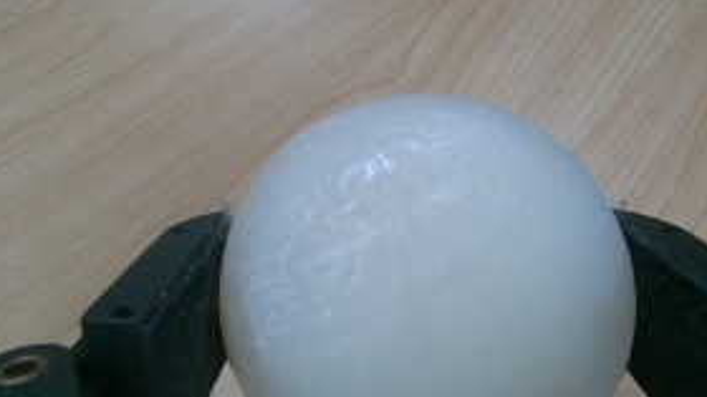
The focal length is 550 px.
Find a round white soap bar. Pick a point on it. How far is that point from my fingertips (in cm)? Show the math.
Where the fingertips would meet: pixel (408, 251), depth: about 11.4 cm
Round white soap bar: pixel (430, 299), depth: about 7.1 cm
Forward = object depth - fingertip depth = 7.1 - 11.4 = -4.3 cm
Right of the fingertips: about -0.1 cm
Down from the fingertips: about 0.4 cm
Total distance = sqrt(forward^2 + right^2 + down^2) = sqrt((-4.3)^2 + (-0.1)^2 + 0.4^2) = 4.3 cm
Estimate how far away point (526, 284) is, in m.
0.072
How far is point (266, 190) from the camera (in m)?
0.083
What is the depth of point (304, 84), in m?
0.226
